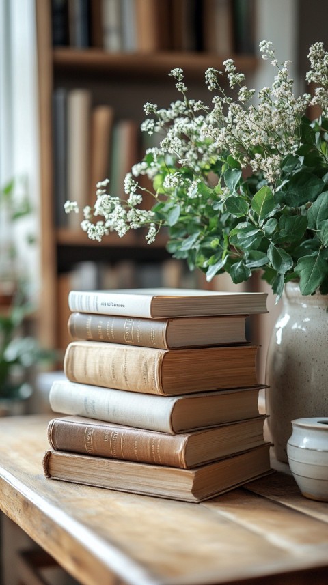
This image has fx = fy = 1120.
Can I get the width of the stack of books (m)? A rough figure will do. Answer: 0.3 meters
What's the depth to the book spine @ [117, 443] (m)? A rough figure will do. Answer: 1.3 meters
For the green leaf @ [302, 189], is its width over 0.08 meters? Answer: no
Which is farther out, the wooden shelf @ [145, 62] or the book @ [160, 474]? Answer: the wooden shelf
